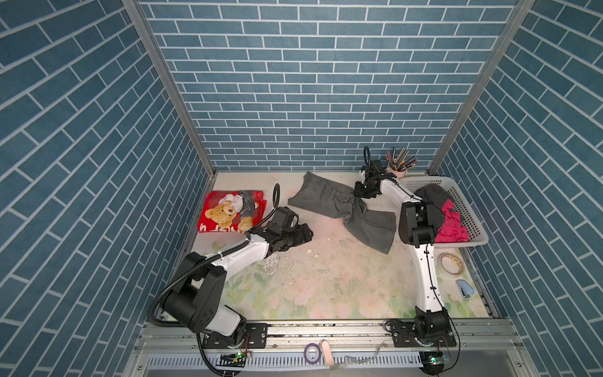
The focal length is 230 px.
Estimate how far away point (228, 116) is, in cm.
101.9
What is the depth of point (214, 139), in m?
1.12
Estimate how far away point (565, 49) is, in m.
0.61
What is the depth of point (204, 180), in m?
1.21
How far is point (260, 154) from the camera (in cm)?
119.3
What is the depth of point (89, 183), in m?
0.58
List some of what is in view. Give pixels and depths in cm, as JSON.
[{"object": "small blue object", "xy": [466, 290], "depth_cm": 82.5}, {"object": "pink tape piece", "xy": [327, 351], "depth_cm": 70.1}, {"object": "aluminium base rail", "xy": [355, 349], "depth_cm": 73.4}, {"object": "purple tape roll", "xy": [312, 344], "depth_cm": 74.1}, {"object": "white perforated plastic basket", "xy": [477, 236], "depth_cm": 91.4}]
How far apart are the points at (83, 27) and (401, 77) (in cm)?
96.7
